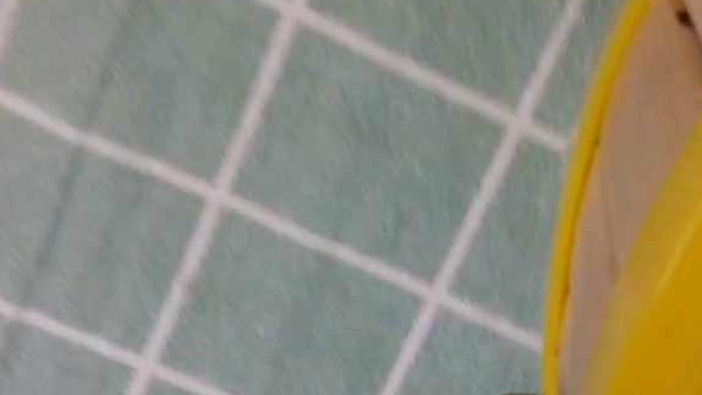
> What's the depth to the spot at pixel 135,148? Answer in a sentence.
The spot at pixel 135,148 sits about 22.3 cm away.
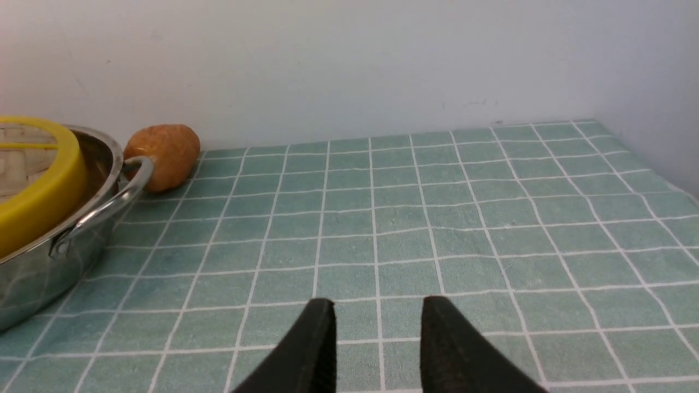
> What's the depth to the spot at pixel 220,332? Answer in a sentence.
The spot at pixel 220,332 sits about 33.8 cm away.
